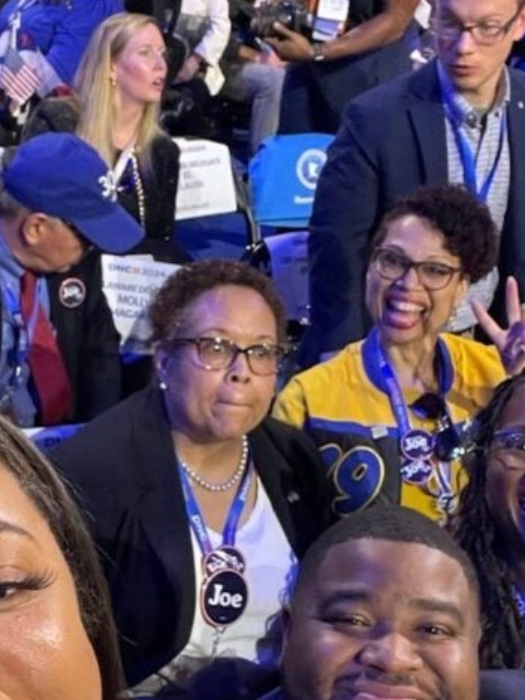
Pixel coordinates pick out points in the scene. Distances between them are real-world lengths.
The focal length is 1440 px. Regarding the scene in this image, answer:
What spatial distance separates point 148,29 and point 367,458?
2044 millimetres

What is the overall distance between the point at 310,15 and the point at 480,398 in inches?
92.6

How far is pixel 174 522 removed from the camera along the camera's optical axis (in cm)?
284

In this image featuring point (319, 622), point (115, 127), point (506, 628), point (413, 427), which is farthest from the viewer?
point (115, 127)

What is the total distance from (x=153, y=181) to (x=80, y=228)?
104 centimetres

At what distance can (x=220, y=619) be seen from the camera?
9.38 ft

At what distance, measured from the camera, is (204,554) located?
2.88 metres

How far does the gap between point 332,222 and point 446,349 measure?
57 cm

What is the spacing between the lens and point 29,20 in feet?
17.5

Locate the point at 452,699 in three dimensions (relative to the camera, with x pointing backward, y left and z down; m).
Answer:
(-1.83, -0.25, 0.45)

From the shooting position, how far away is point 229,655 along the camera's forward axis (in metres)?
2.80

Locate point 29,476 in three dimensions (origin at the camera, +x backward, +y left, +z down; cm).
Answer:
(-105, 17, 9)

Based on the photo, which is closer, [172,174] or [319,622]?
[319,622]

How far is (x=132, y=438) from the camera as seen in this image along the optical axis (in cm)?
291

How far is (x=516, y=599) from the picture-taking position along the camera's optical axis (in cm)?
253

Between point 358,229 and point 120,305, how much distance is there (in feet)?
2.15

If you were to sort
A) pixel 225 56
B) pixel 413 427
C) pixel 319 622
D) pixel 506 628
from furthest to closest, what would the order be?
pixel 225 56 → pixel 413 427 → pixel 506 628 → pixel 319 622

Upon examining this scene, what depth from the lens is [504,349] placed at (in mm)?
3654

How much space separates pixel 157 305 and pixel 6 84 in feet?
8.12

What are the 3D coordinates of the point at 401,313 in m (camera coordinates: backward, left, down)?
(-3.35, -0.32, -0.08)

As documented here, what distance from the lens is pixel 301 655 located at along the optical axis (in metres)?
1.92

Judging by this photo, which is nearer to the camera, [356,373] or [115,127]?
[356,373]

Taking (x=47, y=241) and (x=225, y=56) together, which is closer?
(x=47, y=241)
